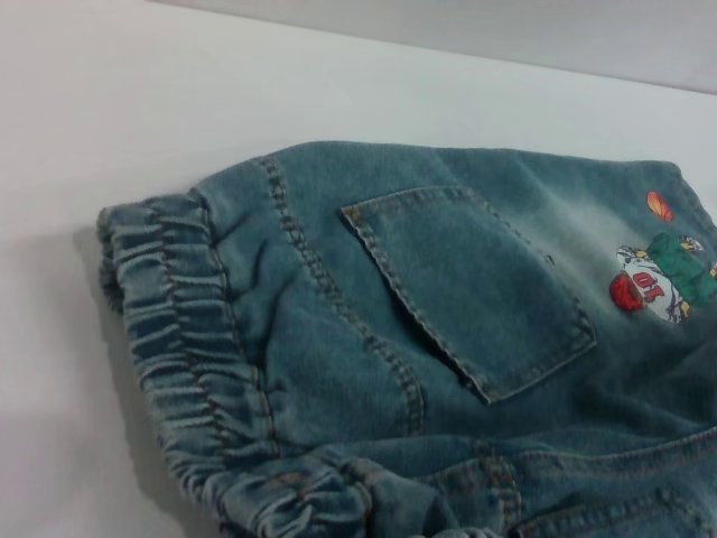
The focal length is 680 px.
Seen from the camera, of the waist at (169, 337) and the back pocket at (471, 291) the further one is the back pocket.
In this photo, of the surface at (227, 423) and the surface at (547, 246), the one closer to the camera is the surface at (227, 423).
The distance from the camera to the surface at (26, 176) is 27.0 centimetres.
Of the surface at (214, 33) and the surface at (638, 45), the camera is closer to the surface at (214, 33).
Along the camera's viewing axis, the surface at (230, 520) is 21.3 centimetres out.
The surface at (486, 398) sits 30.0 centimetres from the camera.
